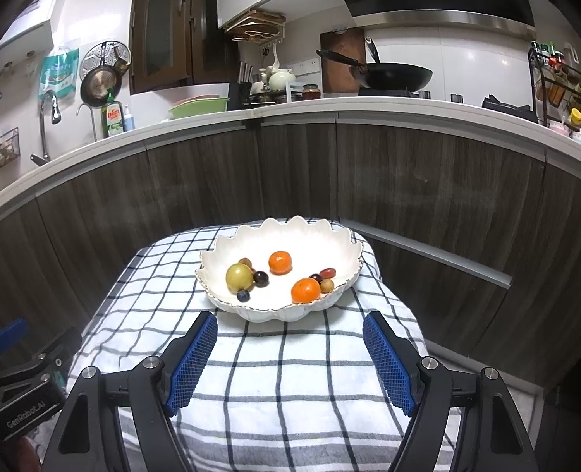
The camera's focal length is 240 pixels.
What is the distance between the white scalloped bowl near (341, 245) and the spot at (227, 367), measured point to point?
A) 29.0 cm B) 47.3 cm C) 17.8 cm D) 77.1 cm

A) 29.0 cm

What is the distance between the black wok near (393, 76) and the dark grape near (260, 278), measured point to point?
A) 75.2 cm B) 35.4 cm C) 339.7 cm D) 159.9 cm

A) 75.2 cm

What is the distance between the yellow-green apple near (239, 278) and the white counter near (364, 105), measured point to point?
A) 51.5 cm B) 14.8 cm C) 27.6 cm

A) 51.5 cm

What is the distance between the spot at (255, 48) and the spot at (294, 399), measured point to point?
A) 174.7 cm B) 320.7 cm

A) 174.7 cm

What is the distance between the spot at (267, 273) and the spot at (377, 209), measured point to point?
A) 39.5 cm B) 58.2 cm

A) 39.5 cm

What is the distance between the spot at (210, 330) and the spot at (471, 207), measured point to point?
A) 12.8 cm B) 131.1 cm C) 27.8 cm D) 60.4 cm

D) 60.4 cm

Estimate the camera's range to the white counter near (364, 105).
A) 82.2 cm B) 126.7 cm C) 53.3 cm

C) 53.3 cm

